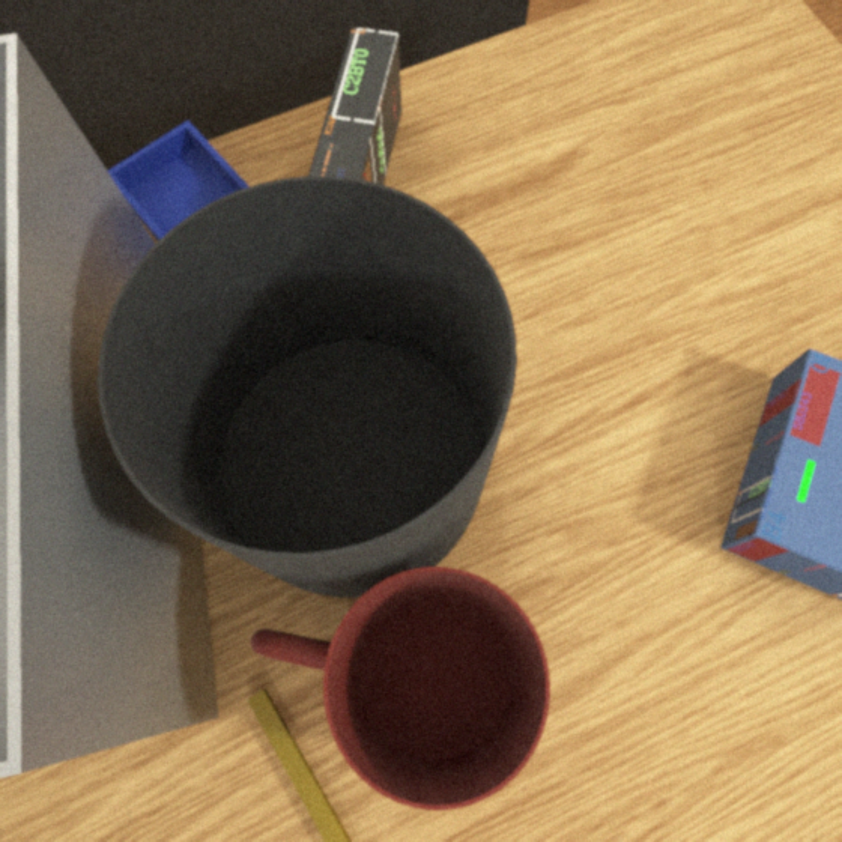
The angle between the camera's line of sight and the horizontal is 71°.
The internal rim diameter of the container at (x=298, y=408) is 134 millimeters.
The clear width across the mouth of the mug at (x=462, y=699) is 75 millimeters.
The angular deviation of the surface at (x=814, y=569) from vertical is 1°.
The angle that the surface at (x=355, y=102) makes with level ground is 0°.
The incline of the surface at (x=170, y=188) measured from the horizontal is 0°.
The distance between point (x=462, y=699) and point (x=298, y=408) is 164 millimeters.
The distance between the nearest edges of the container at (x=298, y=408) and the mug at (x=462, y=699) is 4 millimeters.
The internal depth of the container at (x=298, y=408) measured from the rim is 131 millimeters.
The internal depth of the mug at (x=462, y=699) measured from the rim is 85 millimeters.
